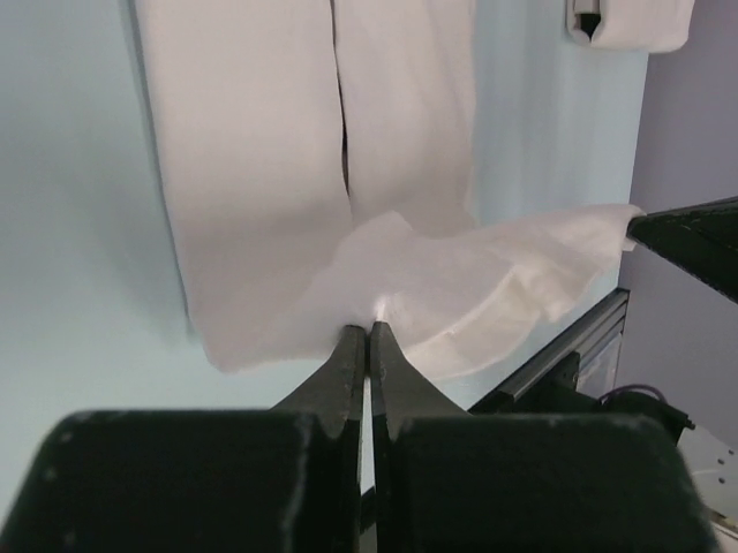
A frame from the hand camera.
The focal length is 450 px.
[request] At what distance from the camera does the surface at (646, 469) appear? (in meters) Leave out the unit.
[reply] 0.032
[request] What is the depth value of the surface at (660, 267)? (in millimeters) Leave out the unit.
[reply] 711
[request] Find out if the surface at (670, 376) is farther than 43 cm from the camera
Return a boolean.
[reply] true
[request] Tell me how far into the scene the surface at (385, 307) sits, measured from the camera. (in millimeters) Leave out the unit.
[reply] 157
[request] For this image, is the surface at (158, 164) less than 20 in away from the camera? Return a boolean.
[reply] true
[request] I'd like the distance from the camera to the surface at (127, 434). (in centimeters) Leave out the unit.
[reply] 3.4
